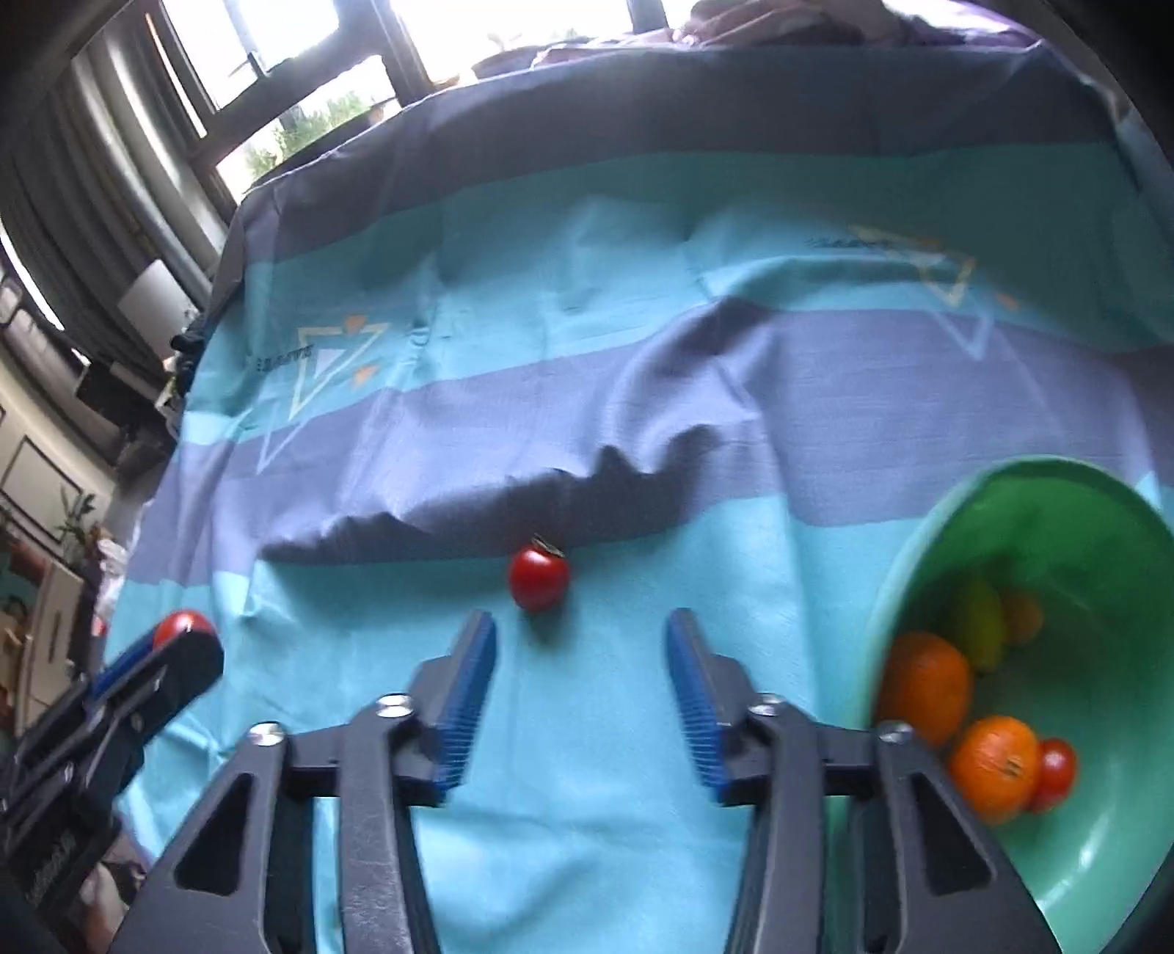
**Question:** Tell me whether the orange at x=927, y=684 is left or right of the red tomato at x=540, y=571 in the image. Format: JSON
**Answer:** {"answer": "right"}

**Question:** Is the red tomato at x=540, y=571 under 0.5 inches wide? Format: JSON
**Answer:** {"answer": false}

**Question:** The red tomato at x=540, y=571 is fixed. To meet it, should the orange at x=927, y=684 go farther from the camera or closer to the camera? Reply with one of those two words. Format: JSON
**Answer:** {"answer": "farther"}

